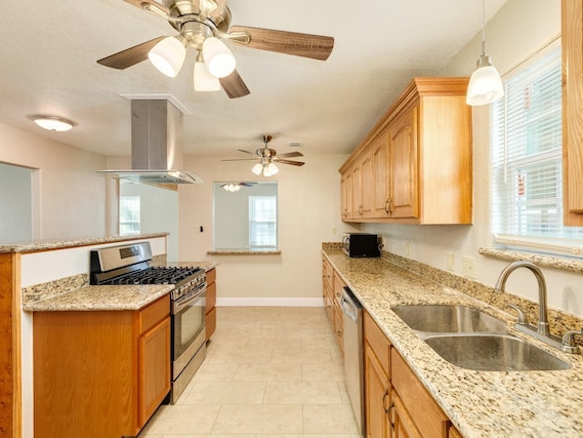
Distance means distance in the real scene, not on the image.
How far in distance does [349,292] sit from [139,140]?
227 cm

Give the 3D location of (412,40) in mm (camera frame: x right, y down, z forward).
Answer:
(751, -1105, 1733)

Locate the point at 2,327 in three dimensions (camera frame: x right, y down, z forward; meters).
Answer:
(-1.58, 0.59, 1.59)

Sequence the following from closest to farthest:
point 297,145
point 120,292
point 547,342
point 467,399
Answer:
point 467,399, point 547,342, point 120,292, point 297,145

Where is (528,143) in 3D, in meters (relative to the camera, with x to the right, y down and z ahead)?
(1.13, -0.36, 1.32)

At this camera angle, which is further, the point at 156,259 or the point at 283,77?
the point at 156,259

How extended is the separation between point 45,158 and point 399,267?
469cm

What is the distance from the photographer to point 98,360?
1676mm

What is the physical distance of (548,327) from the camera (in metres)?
1.09

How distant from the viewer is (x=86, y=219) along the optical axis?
4.54 m

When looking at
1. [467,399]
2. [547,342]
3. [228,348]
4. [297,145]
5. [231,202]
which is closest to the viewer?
[467,399]

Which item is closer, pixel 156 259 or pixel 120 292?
pixel 120 292

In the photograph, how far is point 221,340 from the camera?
10.8 feet

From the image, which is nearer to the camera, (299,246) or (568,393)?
(568,393)

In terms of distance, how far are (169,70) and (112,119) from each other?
7.99ft

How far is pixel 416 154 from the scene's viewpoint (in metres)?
1.69

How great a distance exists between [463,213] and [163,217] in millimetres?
6777

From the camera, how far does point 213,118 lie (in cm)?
311

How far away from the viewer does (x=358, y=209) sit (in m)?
3.29

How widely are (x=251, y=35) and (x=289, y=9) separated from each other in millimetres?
436

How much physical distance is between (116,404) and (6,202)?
15.8 feet

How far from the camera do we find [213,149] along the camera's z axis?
4375 millimetres

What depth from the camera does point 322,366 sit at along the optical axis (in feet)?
8.67
